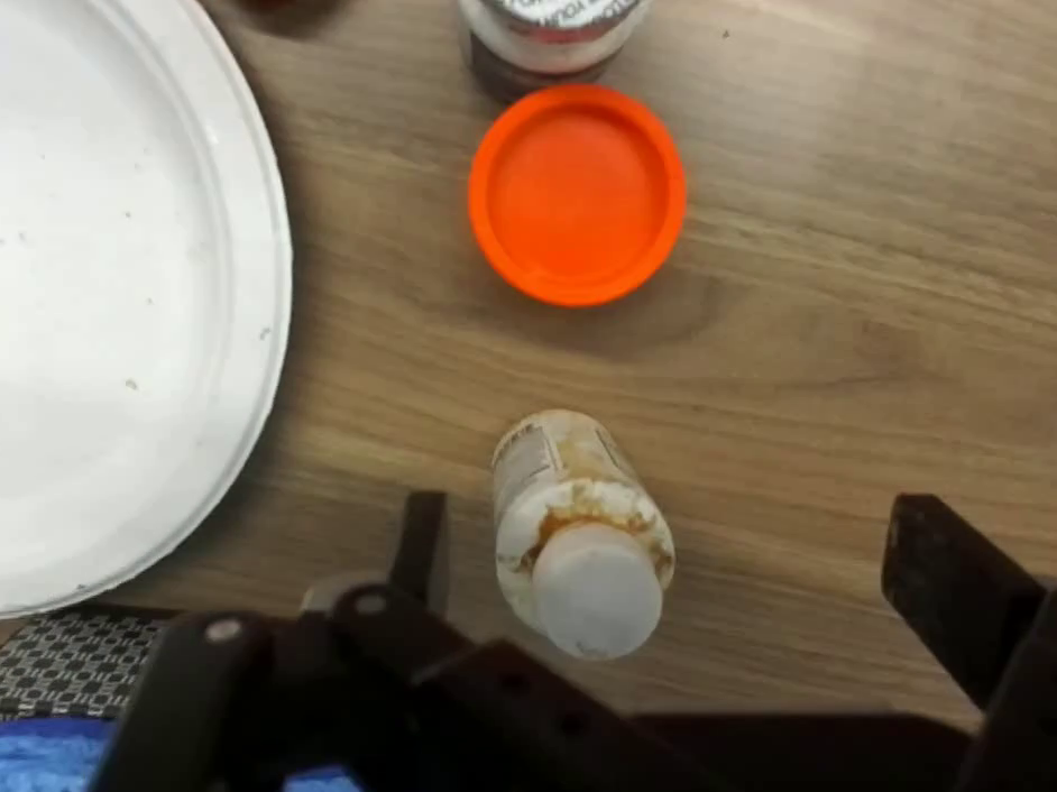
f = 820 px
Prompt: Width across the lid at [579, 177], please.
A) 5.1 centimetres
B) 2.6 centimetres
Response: A

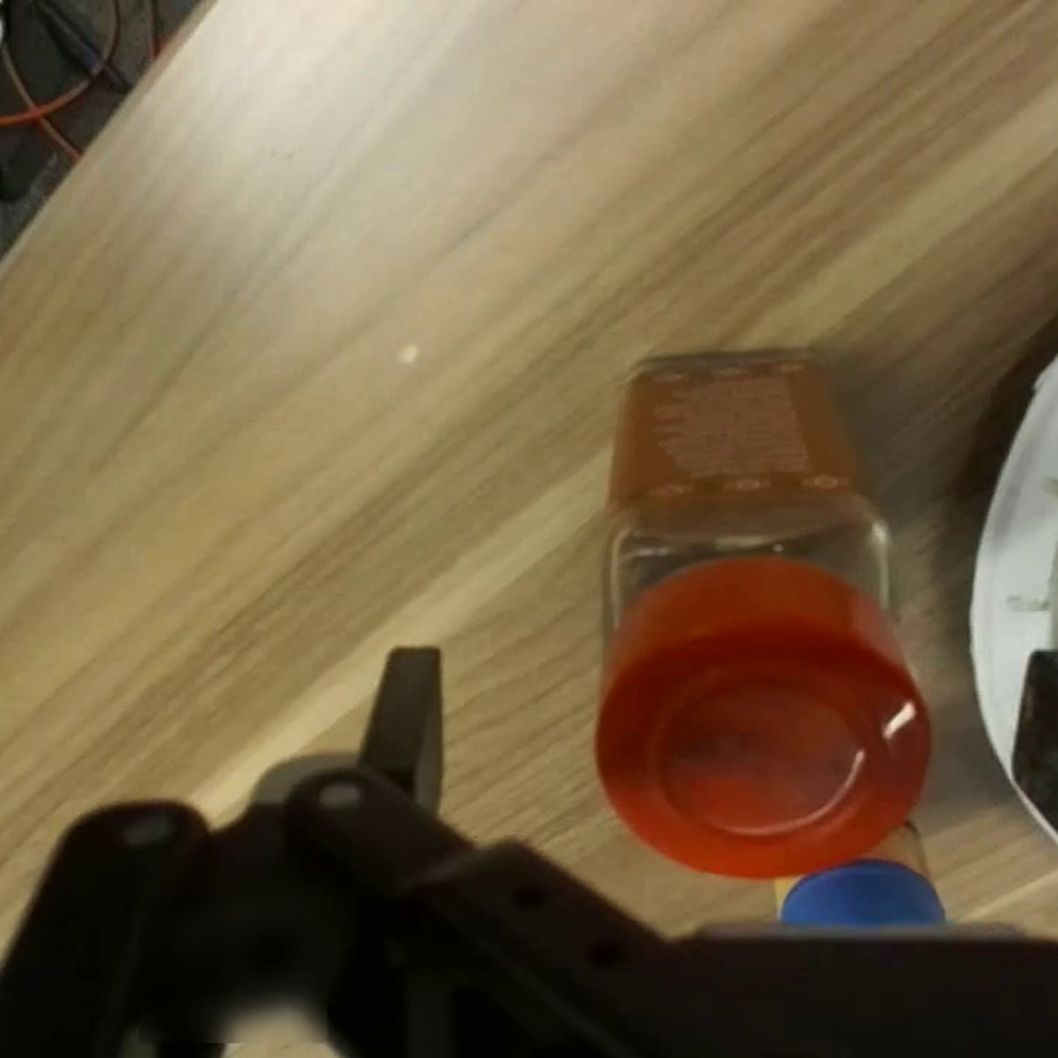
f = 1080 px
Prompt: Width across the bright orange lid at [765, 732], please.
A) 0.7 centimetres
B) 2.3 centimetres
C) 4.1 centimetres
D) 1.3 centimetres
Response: C

